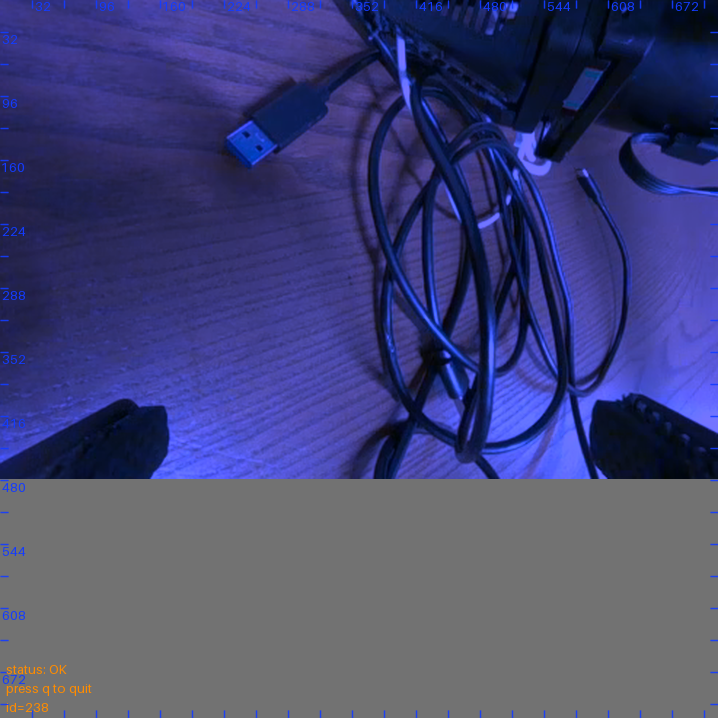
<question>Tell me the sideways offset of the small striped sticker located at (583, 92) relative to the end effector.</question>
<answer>69 millimeters to the right.</answer>
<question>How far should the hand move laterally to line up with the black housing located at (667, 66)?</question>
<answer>About 92 millimeters to the right.</answer>
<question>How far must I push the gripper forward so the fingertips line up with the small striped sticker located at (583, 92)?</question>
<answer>It's 95 millimeters.</answer>
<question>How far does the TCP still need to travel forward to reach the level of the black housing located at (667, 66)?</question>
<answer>About 89 millimeters along the axis.</answer>
